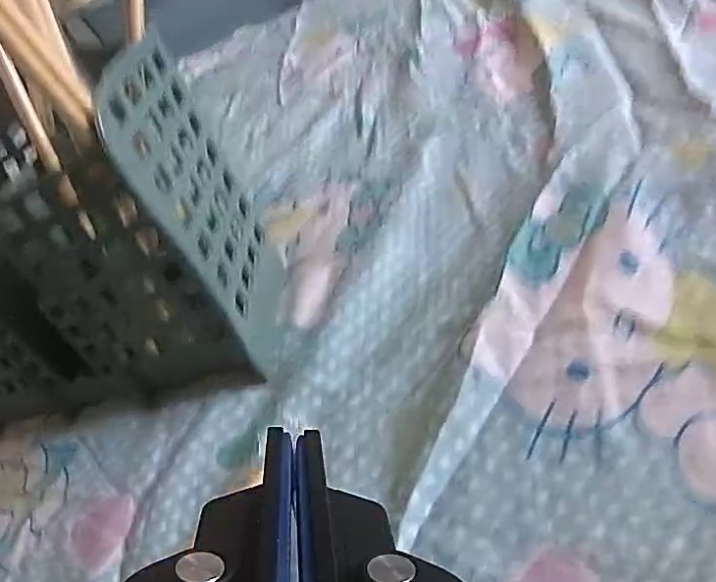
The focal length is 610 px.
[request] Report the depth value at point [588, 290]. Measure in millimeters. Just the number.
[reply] 188
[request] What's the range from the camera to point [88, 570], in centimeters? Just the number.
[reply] 18.4
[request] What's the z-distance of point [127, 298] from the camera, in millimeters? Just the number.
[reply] 201
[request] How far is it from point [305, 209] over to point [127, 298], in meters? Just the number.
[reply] 0.115
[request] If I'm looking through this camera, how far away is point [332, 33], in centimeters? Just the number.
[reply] 46.2
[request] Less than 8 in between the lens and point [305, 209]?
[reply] no
